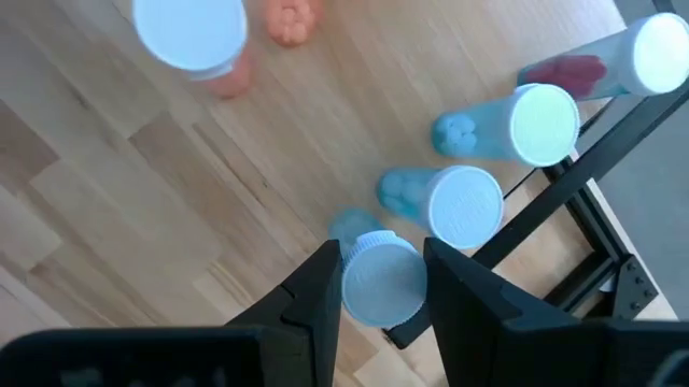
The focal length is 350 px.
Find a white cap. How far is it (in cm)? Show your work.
Location: (192, 31)
Endpoints: (141, 39), (247, 39)
Size in pixels = 247 − 141 = 106 px
Real size ≈ 2.5 cm
Distance = focal length × real size ÷ size in pixels = 350 × 2.5 ÷ 106 = 8.3 cm
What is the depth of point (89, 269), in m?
0.275
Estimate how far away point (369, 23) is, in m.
0.157
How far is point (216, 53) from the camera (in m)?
0.089
